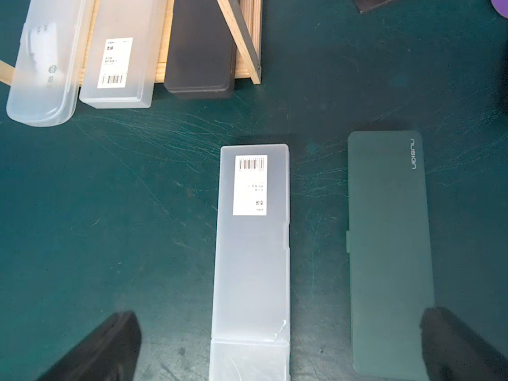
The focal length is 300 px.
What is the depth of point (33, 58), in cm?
35.6
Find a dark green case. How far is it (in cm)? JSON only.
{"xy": [387, 235], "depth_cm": 27.8}
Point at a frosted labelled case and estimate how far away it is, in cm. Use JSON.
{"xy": [251, 324], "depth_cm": 27.6}
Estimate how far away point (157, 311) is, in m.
0.31
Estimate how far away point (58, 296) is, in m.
0.33
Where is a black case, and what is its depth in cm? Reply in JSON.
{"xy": [199, 69], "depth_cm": 32.0}
